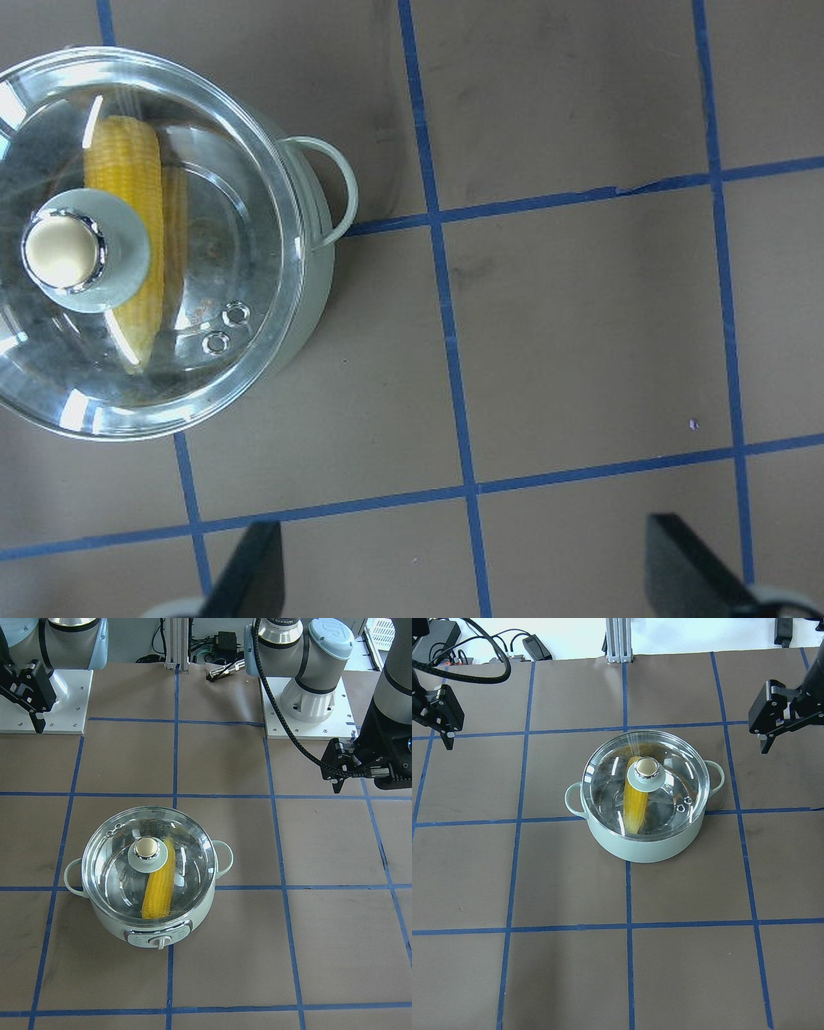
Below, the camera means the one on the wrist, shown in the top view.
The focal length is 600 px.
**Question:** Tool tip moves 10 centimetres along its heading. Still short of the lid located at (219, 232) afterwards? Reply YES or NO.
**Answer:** YES

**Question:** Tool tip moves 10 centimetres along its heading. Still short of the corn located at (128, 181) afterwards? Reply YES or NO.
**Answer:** YES

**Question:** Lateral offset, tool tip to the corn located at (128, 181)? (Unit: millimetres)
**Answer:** left: 206 millimetres

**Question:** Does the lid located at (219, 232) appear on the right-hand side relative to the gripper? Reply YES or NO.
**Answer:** NO

